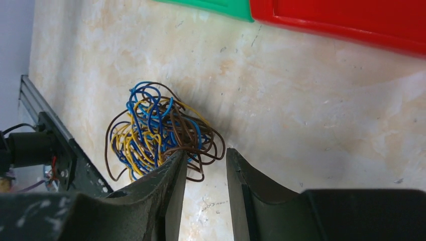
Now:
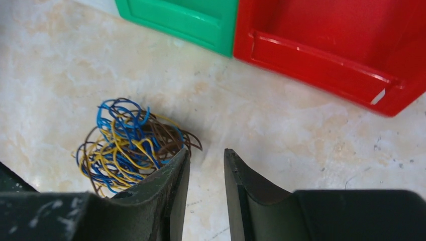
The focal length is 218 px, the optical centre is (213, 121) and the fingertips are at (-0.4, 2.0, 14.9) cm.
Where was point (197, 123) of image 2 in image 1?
[224, 110]
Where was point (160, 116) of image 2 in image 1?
[185, 103]
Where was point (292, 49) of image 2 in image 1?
out of view
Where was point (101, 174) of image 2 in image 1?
[125, 157]
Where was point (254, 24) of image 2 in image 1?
out of view
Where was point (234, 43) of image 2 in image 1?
[249, 0]
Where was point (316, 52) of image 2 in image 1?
out of view
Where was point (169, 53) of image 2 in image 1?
[194, 30]
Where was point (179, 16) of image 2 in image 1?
out of view
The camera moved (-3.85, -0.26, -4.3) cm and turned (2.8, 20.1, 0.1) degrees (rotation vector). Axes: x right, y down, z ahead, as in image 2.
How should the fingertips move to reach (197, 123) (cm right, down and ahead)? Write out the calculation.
In image 1: (224, 110)
Lens distortion: small
Corrected for the turn = (224, 110) rotated by (-2.8, -20.1, -0.1) degrees = (145, 121)
Disparity in x = 145 - 197 = -52 px
Pixels from centre = 145 - 213 = -68 px
Depth = (focal length * move right - pixels from centre * move ahead) / disparity = (218 * (-3.85) - (-68) * (-4.3)) / (-52) = (-839.3 - 292.4) / (-52) = -1131.7 / (-52) = 21.8 cm
Right of the camera = (x - centre x) * depth / focal length = (197 - 213) * 21.8 / 218 = -1.6 cm
Down from the camera = (y - centre y) * depth / focal length = (123 - 121) * 21.8 / 218 = 0.2 cm
Offset = (right, down, depth) - fingertips = (-1.6, 0.2, 21.8) - (-0.4, 2.0, 14.9) = (-1.2, -1.8, 6.9) cm
Is that point where the fingertips would close? no
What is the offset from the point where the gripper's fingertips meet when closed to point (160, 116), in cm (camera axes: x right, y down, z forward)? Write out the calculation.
In image 1: (185, 103)
Lens distortion: small
Corrected for the turn = (185, 103) rotated by (-2.8, -20.1, -0.1) degrees = (100, 112)
Disparity in x = 100 - 160 = -60 px
Pixels from centre = 100 - 213 = -113 px
Depth = (focal length * move right - pixels from centre * move ahead) / disparity = (218 * (-3.85) - (-113) * (-4.3)) / (-60) = (-839.3 - 485.9) / (-60) = -1325.2 / (-60) = 22.1 cm
Right of the camera = (x - centre x) * depth / focal length = (160 - 213) * 22.1 / 218 = -5.4 cm
Down from the camera = (y - centre y) * depth / focal length = (116 - 121) * 22.1 / 218 = -0.5 cm
Offset = (right, down, depth) - fingertips = (-5.4, -0.5, 22.1) - (-0.4, 2.0, 14.9) = (-5.0, -2.5, 7.2) cm
Is that point where the fingertips would close? no
